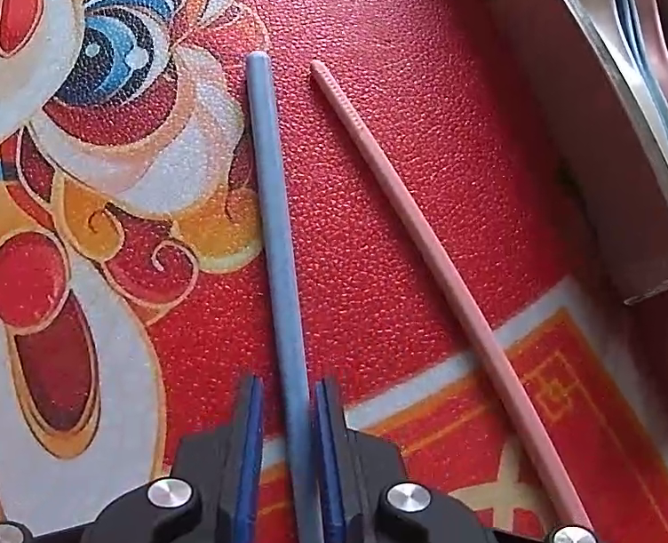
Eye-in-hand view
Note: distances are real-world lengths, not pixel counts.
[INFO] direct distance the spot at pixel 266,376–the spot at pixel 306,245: 36 mm
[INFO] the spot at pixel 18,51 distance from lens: 146 mm
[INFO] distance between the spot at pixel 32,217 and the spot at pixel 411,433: 115 mm
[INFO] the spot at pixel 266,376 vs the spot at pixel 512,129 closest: the spot at pixel 266,376
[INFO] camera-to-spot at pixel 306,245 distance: 144 mm
